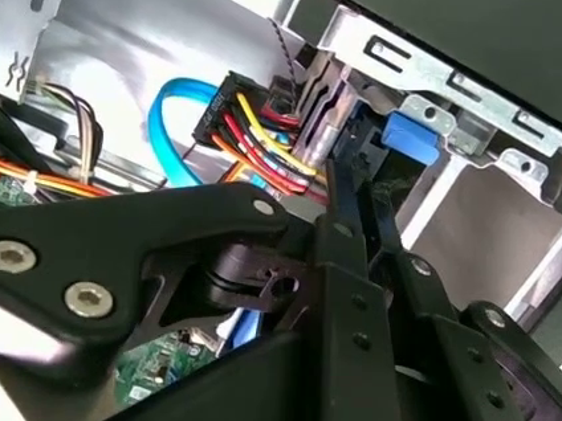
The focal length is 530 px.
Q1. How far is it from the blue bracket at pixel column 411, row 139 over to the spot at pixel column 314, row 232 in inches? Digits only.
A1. 1.9

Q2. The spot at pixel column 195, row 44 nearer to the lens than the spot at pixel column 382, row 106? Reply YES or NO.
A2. NO.

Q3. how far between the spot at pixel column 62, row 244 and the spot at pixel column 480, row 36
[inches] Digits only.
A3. 4.2

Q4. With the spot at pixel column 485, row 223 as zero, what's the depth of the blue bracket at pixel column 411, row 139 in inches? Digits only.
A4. -3.4

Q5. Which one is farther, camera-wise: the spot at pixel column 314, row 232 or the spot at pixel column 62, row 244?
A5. spot at pixel column 314, row 232

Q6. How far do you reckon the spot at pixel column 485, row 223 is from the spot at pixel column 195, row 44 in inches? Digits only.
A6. 7.1

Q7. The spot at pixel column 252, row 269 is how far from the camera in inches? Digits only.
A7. 4.5

